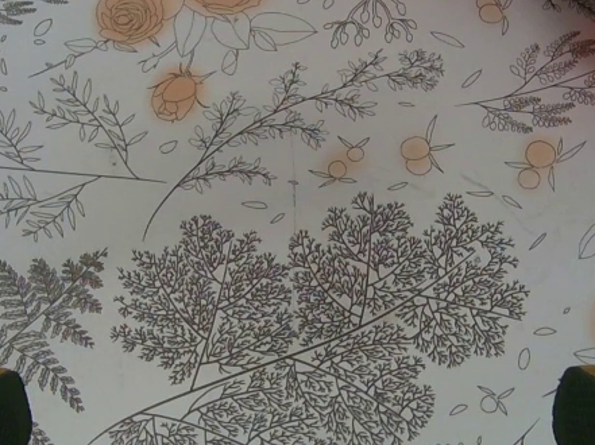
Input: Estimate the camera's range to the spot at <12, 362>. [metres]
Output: Maybe 0.182 m.
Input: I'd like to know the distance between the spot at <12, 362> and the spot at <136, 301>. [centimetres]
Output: Estimated: 4.7 cm.
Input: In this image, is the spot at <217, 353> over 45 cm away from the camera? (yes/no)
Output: no
